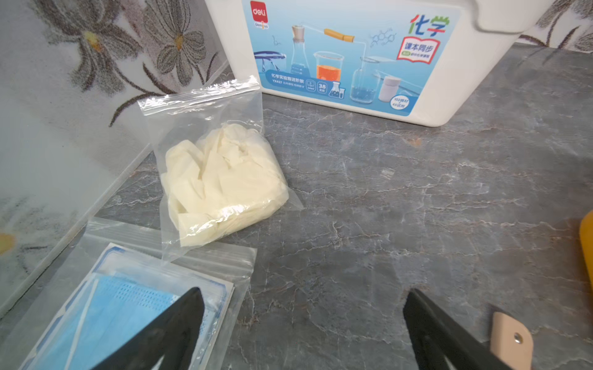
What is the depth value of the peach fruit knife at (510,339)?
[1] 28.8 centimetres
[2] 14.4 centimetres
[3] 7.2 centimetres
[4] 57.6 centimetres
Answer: 2
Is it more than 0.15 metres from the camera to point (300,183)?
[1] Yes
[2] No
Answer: 1
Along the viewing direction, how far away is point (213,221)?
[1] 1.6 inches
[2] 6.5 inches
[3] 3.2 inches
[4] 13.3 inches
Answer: 2
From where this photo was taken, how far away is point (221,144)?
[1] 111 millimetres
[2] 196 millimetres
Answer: 2
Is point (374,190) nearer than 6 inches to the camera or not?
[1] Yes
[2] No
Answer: 2
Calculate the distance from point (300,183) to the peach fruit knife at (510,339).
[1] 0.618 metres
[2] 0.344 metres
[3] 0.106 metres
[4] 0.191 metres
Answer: 4
